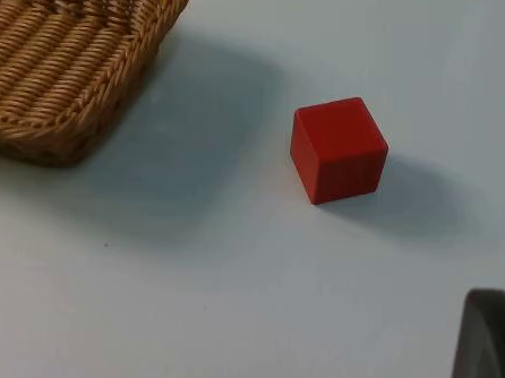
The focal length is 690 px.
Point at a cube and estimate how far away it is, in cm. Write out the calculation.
Location: (339, 149)
Edges: (328, 102), (349, 197)
Size in pixels = √((349 - 328)² + (197 - 102)²) = 97 px
Real size ≈ 6.9 cm
Distance from the camera = focal length · real size / size in pixels = 690 · 6.9 / 97 = 49.1 cm
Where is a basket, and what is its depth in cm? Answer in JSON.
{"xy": [23, 29], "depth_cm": 57.9}
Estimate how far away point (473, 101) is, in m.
0.56
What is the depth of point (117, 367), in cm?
40.4
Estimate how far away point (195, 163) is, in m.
0.51
